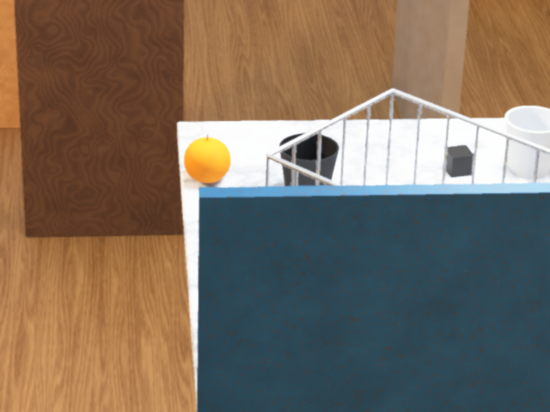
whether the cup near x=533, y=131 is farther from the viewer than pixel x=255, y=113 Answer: No.
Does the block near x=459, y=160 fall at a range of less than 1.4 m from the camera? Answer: No.
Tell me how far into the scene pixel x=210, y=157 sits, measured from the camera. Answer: Somewhere near 2.50 m.
